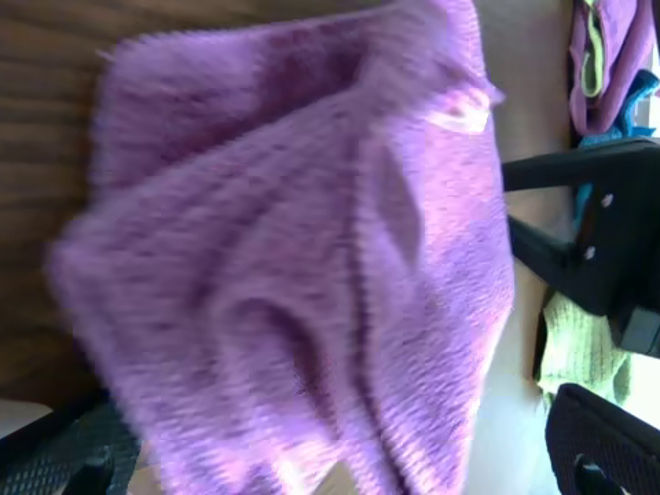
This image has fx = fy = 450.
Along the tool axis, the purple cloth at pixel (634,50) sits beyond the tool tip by 14 in.
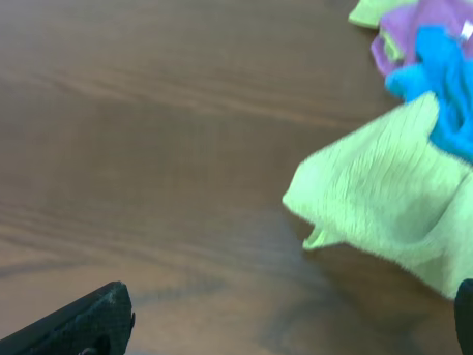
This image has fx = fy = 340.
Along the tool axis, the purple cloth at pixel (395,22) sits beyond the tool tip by 16 in.
